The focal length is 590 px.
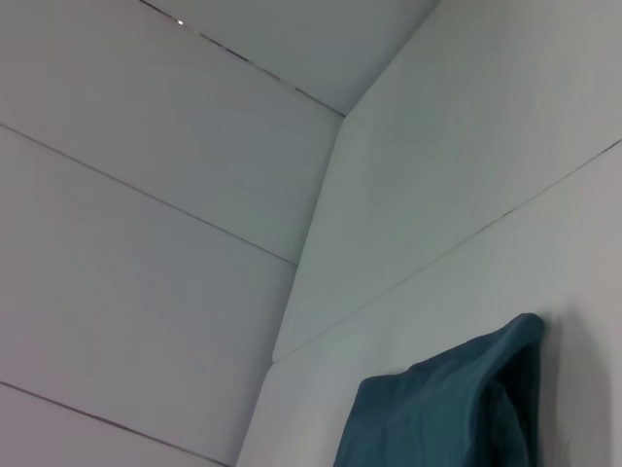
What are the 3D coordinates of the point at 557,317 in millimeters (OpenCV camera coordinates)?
(166, 56, 410)

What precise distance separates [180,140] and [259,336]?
0.395 metres

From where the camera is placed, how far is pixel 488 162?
23.98 inches

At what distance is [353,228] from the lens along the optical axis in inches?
36.52

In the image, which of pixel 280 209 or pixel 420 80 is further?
pixel 280 209

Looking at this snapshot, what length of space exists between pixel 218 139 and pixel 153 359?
43.5cm

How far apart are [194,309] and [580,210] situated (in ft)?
2.411

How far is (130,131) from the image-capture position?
1.074 metres

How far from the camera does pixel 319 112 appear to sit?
1282 millimetres

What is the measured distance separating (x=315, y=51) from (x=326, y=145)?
0.640ft

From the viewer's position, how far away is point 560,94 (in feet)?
1.780

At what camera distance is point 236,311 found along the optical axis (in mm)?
1064

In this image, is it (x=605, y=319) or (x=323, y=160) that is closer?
(x=605, y=319)

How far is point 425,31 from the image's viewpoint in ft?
3.481

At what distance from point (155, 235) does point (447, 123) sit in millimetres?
552

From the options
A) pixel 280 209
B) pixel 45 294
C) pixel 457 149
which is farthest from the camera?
pixel 280 209

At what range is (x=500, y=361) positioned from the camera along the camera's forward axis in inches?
15.66

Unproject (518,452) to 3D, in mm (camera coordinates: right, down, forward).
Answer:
(125, 134, 368)

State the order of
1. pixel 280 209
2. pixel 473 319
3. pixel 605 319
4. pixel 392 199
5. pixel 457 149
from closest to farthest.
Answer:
pixel 605 319 → pixel 473 319 → pixel 457 149 → pixel 392 199 → pixel 280 209

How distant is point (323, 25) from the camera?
44.58 inches

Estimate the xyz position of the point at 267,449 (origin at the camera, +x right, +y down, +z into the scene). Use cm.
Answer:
(-6.9, 30.1, 83.7)

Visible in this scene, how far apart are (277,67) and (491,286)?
0.860 meters

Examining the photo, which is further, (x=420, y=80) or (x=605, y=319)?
(x=420, y=80)
